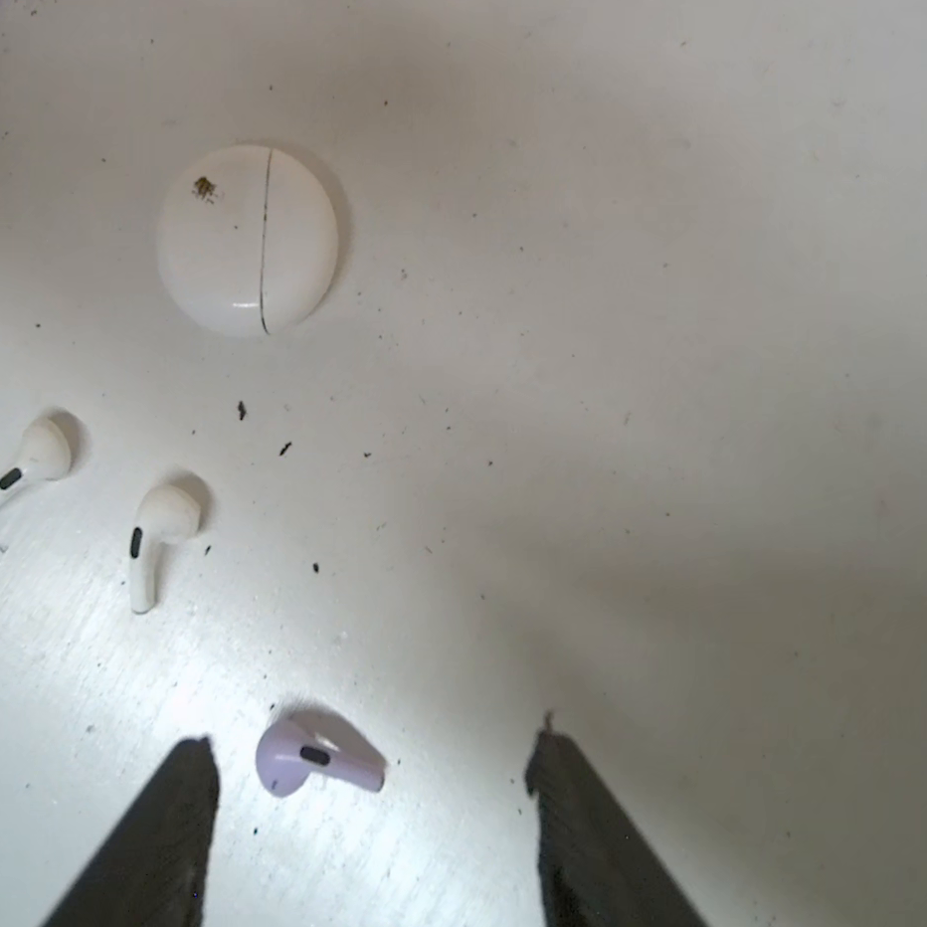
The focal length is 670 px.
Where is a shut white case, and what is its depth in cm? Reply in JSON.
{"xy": [249, 239], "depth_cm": 17.4}
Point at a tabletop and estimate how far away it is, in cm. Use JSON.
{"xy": [841, 333], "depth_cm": 18.3}
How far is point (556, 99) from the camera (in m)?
0.20
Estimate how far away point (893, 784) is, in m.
0.17
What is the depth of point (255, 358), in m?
0.19
